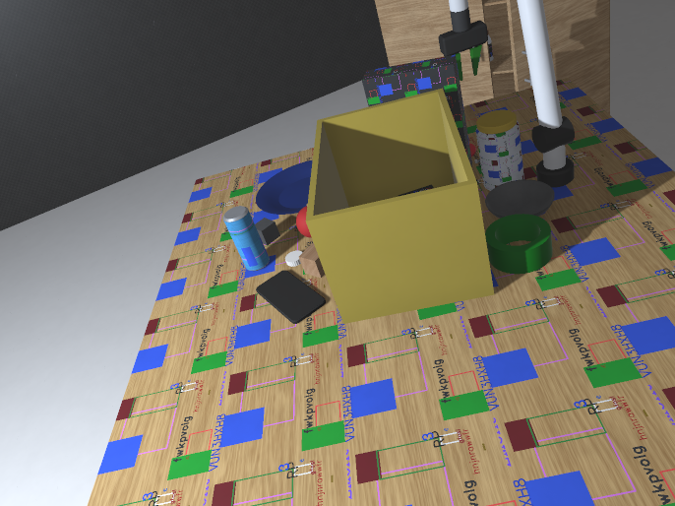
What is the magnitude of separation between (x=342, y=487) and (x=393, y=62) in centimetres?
172.4

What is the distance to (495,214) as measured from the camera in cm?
107.4

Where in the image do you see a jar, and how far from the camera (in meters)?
[499,148], 1.109 meters

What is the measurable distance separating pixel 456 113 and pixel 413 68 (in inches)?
5.02

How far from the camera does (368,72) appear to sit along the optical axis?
121.3 cm

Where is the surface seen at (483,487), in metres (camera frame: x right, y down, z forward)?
(0.177, 0.284, 0.695)

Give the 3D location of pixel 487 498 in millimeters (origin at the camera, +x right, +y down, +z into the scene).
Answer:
(179, 292, 683)

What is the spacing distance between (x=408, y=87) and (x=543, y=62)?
267mm

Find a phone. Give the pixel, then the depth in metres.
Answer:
(290, 296), 1.082 metres

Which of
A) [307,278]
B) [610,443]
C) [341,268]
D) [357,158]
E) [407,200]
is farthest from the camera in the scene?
[357,158]

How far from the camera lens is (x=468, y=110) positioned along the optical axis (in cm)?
152.3

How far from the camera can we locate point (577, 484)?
66.6cm

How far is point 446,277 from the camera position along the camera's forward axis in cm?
92.9

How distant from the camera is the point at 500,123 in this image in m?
1.094

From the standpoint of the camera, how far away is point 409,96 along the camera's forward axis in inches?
44.87

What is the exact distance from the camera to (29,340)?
7.742 ft

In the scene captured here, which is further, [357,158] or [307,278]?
[357,158]

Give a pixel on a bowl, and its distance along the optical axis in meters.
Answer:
[520, 198], 1.135 meters

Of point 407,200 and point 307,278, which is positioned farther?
point 307,278

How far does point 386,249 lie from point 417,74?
44.3 centimetres
